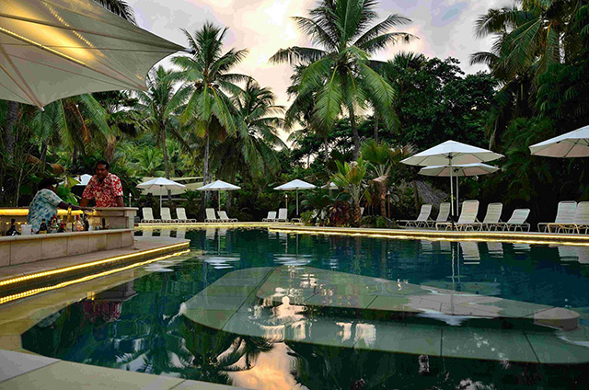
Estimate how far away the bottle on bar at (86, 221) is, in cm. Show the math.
Edges: (84, 212), (86, 231)
Physical span ≈ 35.4 cm
Span in pixels = √((86 − 84)² + (231 − 212)²) = 19 px
Focal length ≈ 460 px
Depth = focal length × physical span / span in pixels = 460 × 35.4 / 19 = 857.1 cm
